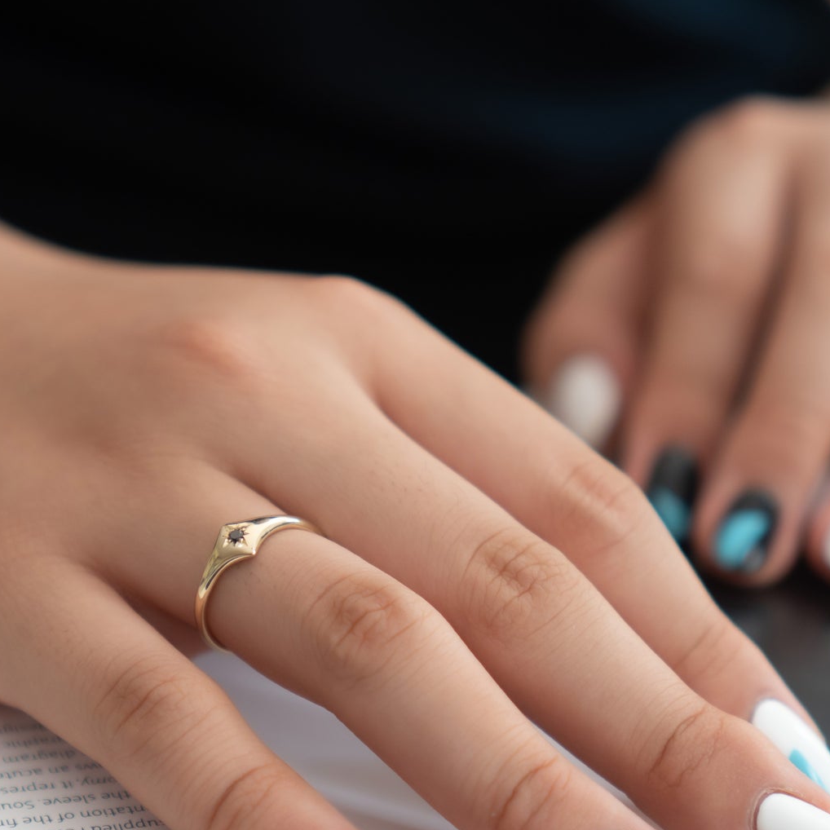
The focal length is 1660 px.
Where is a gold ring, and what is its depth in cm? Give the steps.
Position in the image: (238, 551)
Edge pixels: (196, 624), (271, 517)
Size in pixels = √((271 - 196)² + (624 - 517)²) = 131 px
Physical size ≈ 1.7 cm
Depth = focal length × physical size / size in pixels = 1660 × 1.7 / 131 = 21.5 cm
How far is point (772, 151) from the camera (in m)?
0.319
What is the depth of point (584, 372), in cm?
30.6
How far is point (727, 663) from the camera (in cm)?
22.3
